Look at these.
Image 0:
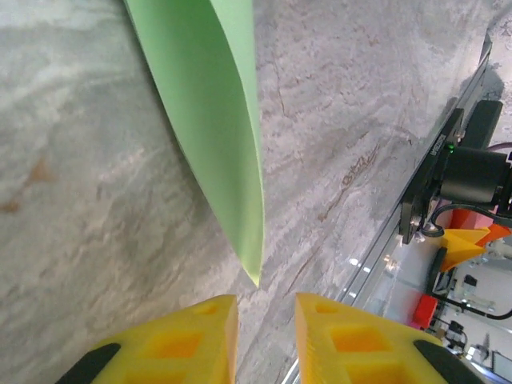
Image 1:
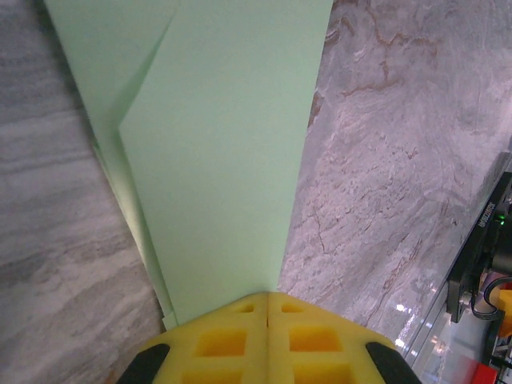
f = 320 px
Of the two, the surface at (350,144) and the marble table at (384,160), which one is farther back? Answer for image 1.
marble table at (384,160)
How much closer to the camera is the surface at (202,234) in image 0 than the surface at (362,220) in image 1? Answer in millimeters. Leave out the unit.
38
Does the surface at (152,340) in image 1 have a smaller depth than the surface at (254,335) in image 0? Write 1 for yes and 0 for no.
1
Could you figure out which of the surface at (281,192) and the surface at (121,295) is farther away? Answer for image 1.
surface at (281,192)
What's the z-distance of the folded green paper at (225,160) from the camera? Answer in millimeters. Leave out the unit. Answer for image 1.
71
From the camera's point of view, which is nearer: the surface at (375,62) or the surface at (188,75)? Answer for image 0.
surface at (188,75)
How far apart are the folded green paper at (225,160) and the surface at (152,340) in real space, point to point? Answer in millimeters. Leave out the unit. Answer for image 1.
42
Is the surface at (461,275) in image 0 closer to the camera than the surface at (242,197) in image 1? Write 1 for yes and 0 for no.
0
